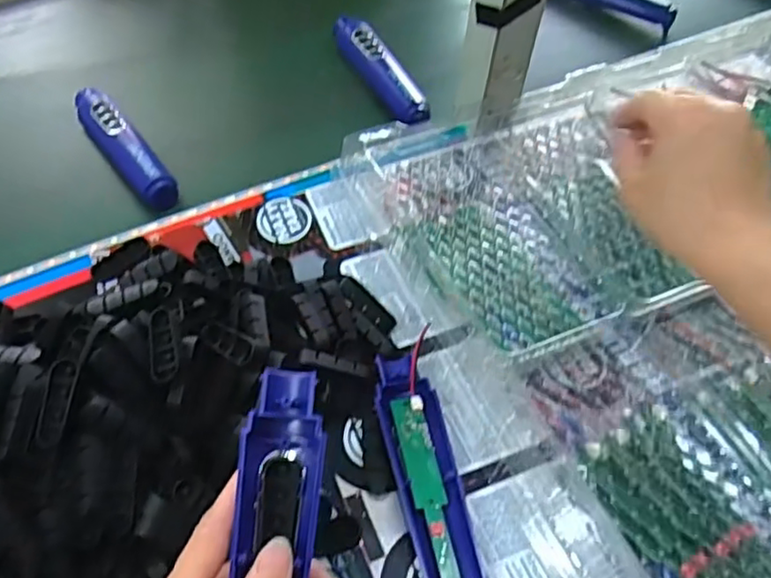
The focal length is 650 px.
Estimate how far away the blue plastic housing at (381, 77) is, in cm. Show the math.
Edges: (339, 17), (422, 122)
Actual size ~ 13.2 cm
Size in the image = sqrt((422 - 339)**2 + (122 - 17)**2) = 134 px
Distance from the camera = focal length * actual size / size in the image = 650 * 13.2 / 134 = 64.0 cm
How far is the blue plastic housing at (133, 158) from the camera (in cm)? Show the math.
Edges: (78, 90), (172, 209)
Actual size ~ 13.6 cm
Size in the image = sqrt((172 - 78)**2 + (209 - 90)**2) = 152 px
Distance from the camera = focal length * actual size / size in the image = 650 * 13.6 / 152 = 58.2 cm
